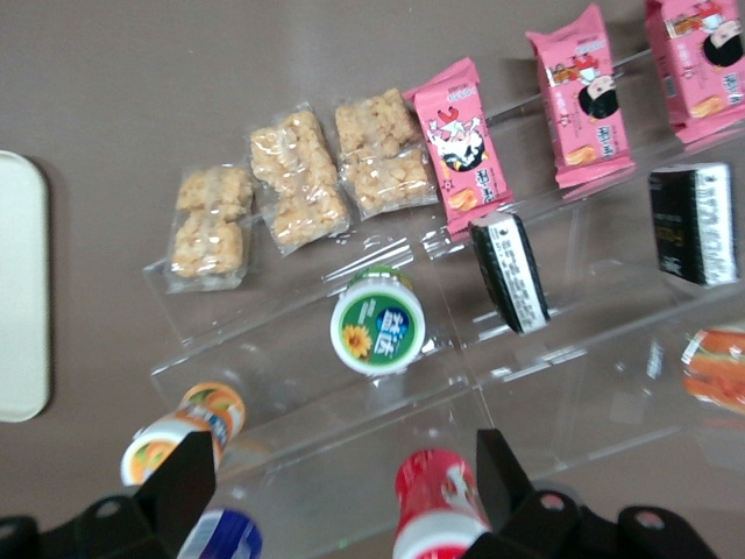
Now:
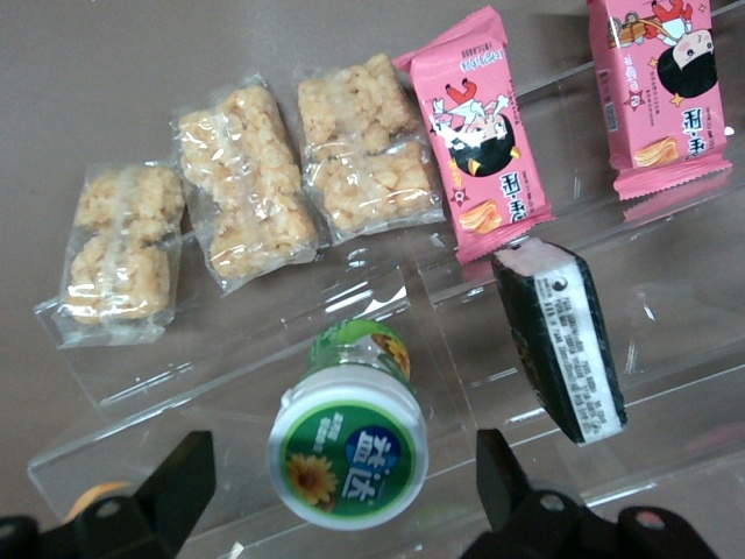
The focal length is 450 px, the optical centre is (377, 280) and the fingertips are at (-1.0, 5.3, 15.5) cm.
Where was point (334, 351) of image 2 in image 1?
[365, 278]
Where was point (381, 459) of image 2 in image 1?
[397, 328]
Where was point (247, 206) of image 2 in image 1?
[300, 194]
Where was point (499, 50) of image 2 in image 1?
[473, 88]
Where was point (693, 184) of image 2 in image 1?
[608, 177]
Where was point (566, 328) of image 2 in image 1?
[509, 259]
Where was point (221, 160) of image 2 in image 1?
[281, 162]
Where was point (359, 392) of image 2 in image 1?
[385, 288]
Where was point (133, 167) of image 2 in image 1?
[216, 167]
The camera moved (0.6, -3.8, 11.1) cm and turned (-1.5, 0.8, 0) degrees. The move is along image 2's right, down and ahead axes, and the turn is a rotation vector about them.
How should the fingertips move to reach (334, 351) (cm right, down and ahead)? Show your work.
Same point in image 1: (365, 278)
Lens distortion: small
With the camera's turn undone = (365, 278) rotated by (1.5, -0.8, 0) degrees = (359, 266)
Shift in y = 266 − 351 = -85 px
Pixels from centre = 266 − 280 = -14 px
Depth = (focal length × move down − pixels from centre × move ahead) / shift = (450 × (-3.8) − (-14) × 11.1) / (-85) = (-1710 − (-155.4)) / (-85) = -1554.6 / (-85) = 18.3 cm
Right of the camera = (x − centre x) × depth / focal length = (334 − 377) × 18.3 / 450 = -1.7 cm
Down from the camera = (y − centre y) × depth / focal length = (351 − 280) × 18.3 / 450 = 2.9 cm
Offset = (right, down, depth) − fingertips = (-1.7, 2.9, 18.3) − (-1.0, 5.3, 15.5) = (-0.7, -2.4, 2.8) cm
If I closed now, would that point be between the fingertips? no
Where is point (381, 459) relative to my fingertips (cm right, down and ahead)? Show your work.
Same point in image 1: (397, 328)
Lens distortion: small
With the camera's turn undone = (397, 328) rotated by (1.5, -0.8, 0) degrees = (391, 316)
Shift in y = 316 − 459 = -143 px
Pixels from centre = 316 − 280 = 36 px
Depth = (focal length × move down − pixels from centre × move ahead) / shift = (450 × (-3.8) − 36 × 11.1) / (-143) = (-1710 − 399.6) / (-143) = -2109.6 / (-143) = 14.8 cm
Right of the camera = (x − centre x) × depth / focal length = (381 − 377) × 14.8 / 450 = 0.1 cm
Down from the camera = (y − centre y) × depth / focal length = (459 − 280) × 14.8 / 450 = 5.9 cm
Offset = (right, down, depth) − fingertips = (0.1, 5.9, 14.8) − (-1.0, 5.3, 15.5) = (1.1, 0.6, -0.7) cm
If I closed now, would that point be between the fingertips? yes
